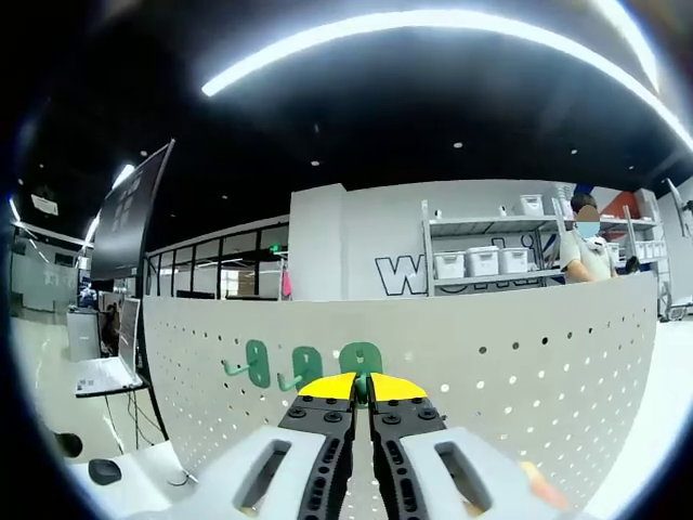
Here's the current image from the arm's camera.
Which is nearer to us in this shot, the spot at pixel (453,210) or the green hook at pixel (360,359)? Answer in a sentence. For the spot at pixel (453,210) versus the green hook at pixel (360,359), closer to the camera is the green hook at pixel (360,359).
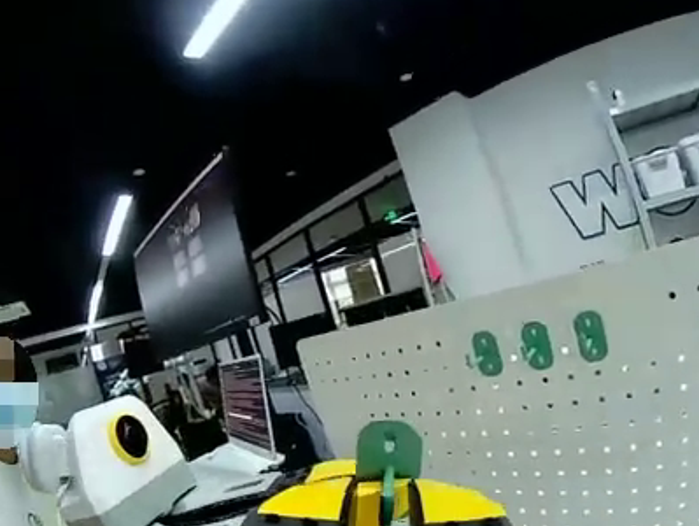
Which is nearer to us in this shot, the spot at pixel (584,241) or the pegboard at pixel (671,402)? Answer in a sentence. For the spot at pixel (584,241) versus the pegboard at pixel (671,402), closer to the camera is the pegboard at pixel (671,402).
